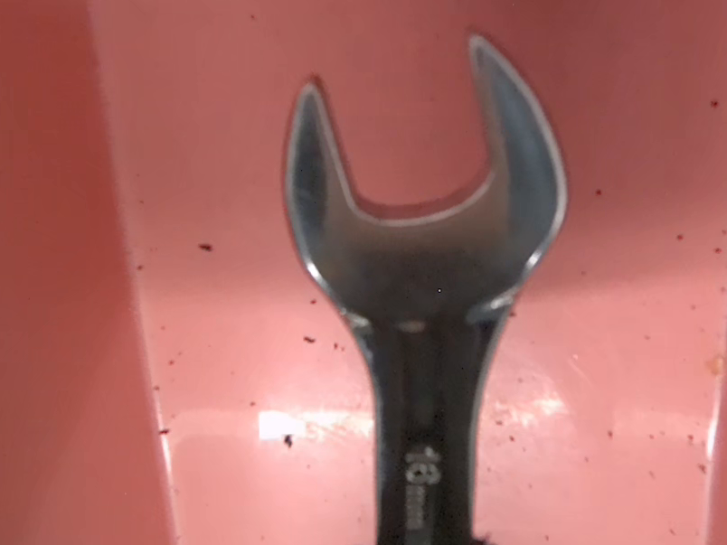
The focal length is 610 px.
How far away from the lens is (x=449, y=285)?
87 mm

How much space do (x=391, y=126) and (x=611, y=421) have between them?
0.286ft

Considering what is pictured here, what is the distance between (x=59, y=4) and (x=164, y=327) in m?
0.069

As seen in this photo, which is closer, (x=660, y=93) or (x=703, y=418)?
(x=660, y=93)

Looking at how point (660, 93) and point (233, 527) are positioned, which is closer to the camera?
point (660, 93)

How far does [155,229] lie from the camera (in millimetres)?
143

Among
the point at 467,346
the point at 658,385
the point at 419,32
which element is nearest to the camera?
the point at 467,346

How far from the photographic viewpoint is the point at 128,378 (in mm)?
151

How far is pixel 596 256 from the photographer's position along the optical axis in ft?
0.452

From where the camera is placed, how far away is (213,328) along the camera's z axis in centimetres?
14.9

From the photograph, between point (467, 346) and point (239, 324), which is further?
point (239, 324)

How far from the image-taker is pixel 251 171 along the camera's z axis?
0.449 feet

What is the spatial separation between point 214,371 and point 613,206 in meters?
0.101

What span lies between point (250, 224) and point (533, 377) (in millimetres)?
76

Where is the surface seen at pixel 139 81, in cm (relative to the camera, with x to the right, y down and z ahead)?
(-4.8, -3.9, 13.4)

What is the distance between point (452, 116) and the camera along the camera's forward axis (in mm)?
129

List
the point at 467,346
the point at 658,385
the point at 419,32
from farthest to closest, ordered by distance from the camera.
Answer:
the point at 658,385
the point at 419,32
the point at 467,346

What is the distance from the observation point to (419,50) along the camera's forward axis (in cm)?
12.6

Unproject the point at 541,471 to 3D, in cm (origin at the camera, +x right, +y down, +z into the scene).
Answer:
(4.6, 4.7, 15.5)

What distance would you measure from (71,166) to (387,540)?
0.316ft

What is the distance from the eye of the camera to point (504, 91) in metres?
0.091

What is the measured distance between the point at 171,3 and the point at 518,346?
0.106 meters

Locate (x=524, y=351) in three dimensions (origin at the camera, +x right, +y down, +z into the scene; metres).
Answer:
(0.039, 0.017, 0.146)
